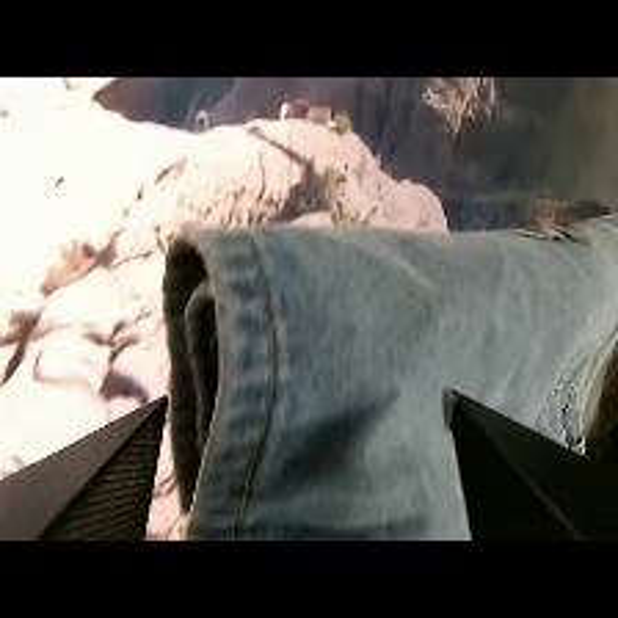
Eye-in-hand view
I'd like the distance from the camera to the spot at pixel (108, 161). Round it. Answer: 19 cm
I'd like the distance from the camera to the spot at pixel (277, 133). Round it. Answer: 22 cm
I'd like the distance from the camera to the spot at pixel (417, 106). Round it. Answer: 27 cm
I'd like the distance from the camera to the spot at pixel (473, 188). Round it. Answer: 31 cm
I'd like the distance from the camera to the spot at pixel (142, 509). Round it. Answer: 12 cm
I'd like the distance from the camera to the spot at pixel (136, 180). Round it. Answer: 19 cm
